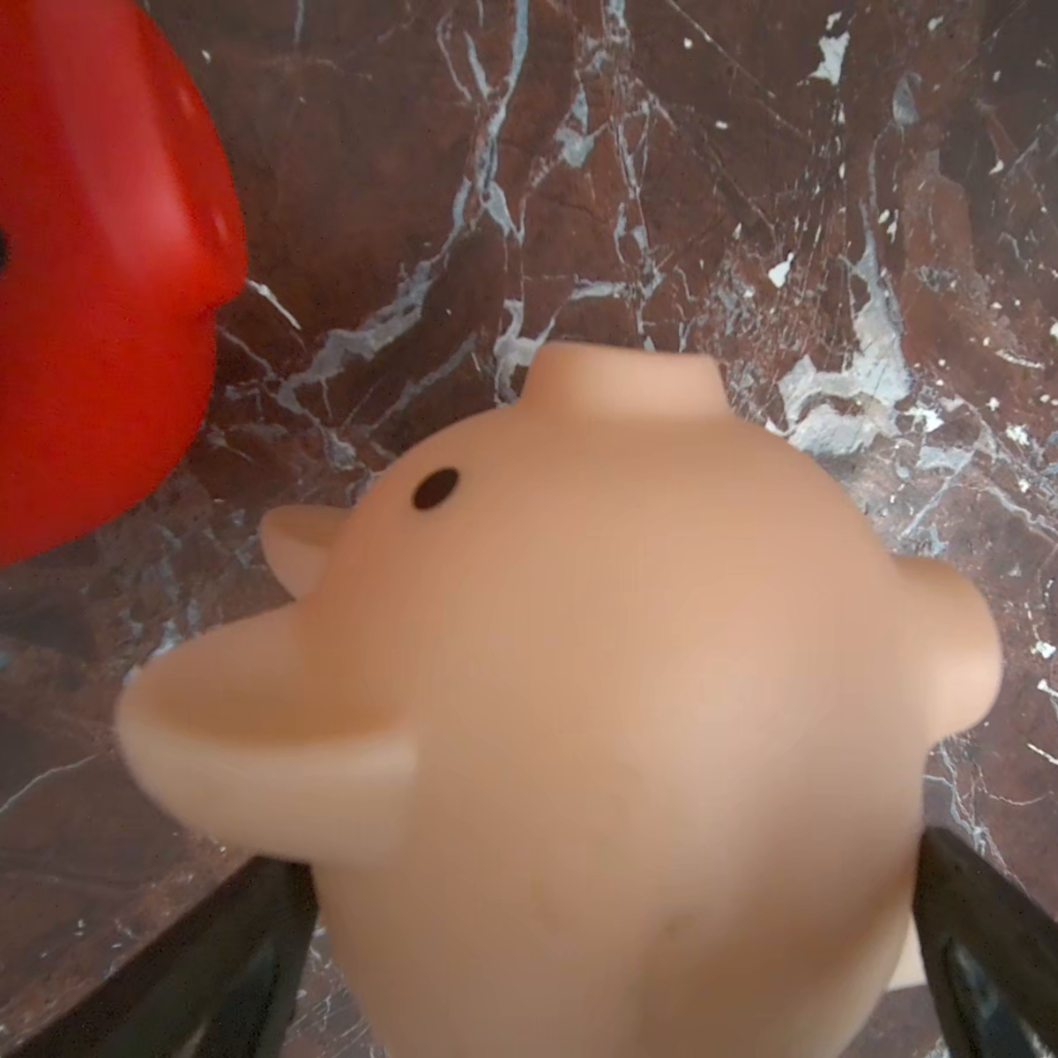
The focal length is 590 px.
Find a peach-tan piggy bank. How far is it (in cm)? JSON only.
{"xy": [582, 718], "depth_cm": 6.3}
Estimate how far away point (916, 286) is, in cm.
16.4
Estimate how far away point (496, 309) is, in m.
0.147
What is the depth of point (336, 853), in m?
0.066
